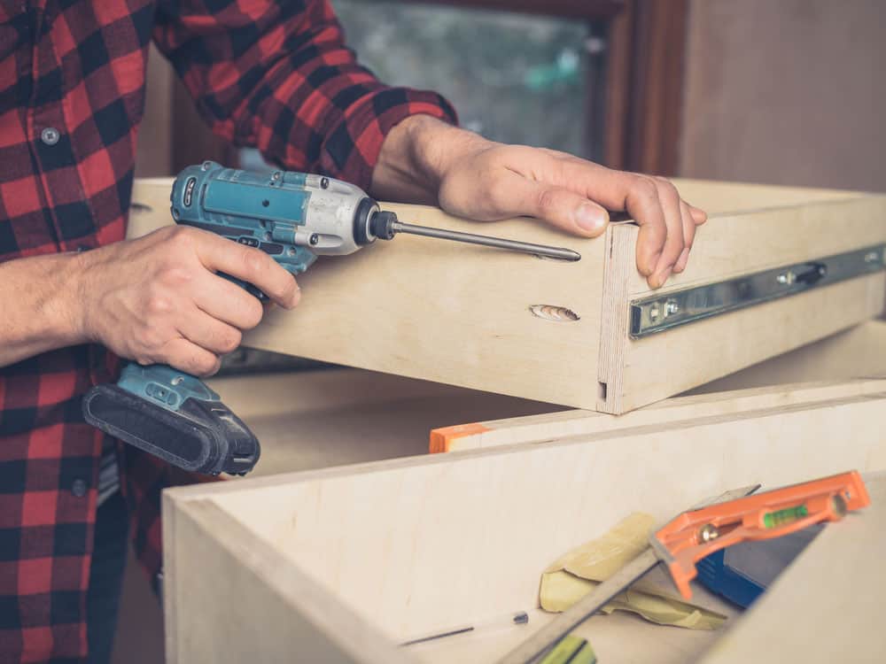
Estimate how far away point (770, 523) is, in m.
0.568
